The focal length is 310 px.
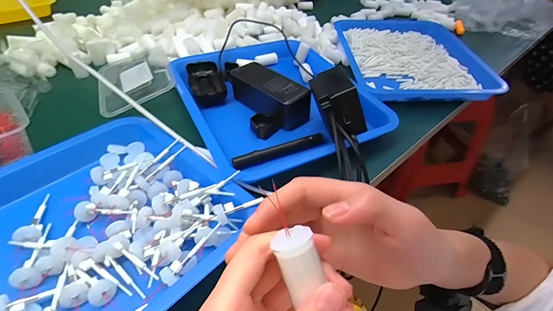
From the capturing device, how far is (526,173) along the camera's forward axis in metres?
1.33

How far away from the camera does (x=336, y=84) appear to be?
0.38m

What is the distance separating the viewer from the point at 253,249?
16.1 centimetres

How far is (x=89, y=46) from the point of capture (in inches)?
23.38

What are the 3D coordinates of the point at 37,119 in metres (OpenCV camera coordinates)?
(-0.350, -0.053, 0.494)

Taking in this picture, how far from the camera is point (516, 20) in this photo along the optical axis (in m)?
0.78

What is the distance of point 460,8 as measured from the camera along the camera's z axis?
806 millimetres

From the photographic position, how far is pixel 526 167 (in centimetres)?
131.9

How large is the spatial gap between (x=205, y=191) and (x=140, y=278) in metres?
0.10

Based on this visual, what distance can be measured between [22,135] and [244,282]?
38.4 centimetres

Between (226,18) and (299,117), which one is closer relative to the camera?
(299,117)

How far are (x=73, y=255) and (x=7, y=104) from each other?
9.88 inches

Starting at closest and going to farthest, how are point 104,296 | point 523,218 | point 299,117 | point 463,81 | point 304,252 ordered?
point 304,252, point 104,296, point 299,117, point 463,81, point 523,218

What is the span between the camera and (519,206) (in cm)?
131.0

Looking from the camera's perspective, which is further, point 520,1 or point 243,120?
point 520,1

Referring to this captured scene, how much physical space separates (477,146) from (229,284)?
135.7cm

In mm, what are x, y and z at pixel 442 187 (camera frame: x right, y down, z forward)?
(742, 143, 1302)

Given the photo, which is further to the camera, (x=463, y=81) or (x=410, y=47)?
(x=410, y=47)

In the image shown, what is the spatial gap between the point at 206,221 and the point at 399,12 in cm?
79.1

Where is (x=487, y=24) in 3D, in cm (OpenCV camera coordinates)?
(53.4, -33.2, 73.9)

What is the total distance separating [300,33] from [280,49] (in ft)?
0.29

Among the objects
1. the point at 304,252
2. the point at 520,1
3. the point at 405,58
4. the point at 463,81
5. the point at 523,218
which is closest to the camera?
the point at 304,252

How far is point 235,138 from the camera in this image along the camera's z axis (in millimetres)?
448
